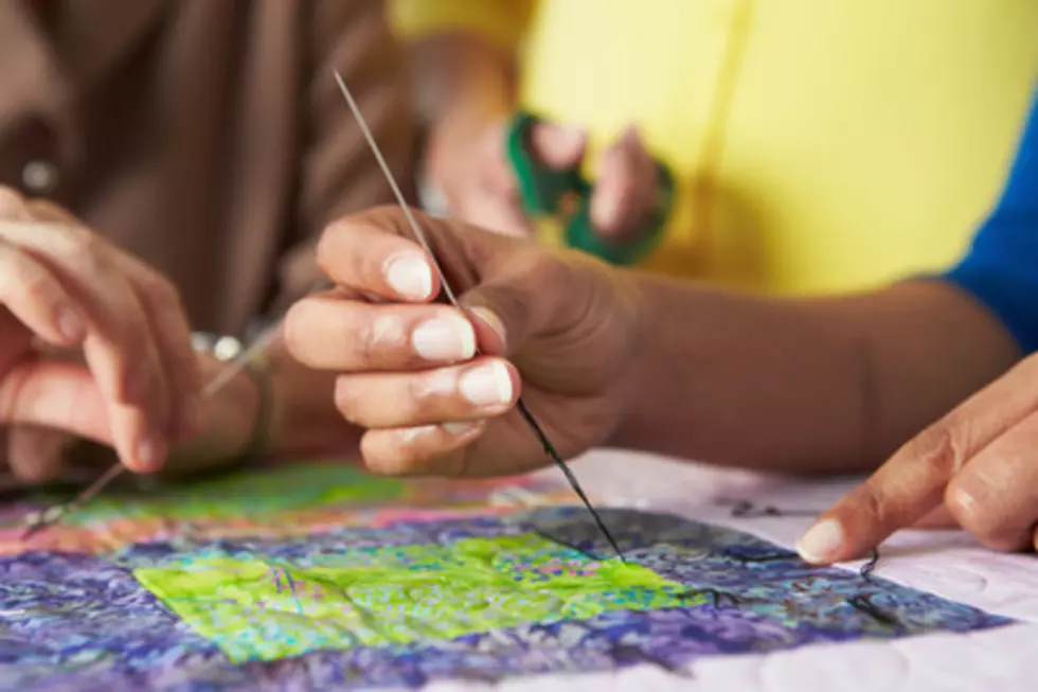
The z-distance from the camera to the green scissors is 62 centimetres.
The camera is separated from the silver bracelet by 54 centimetres.
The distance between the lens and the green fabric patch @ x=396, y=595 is 37 centimetres.
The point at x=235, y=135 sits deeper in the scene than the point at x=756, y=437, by 21 centimetres.
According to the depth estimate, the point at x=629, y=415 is 46 centimetres from the camera.
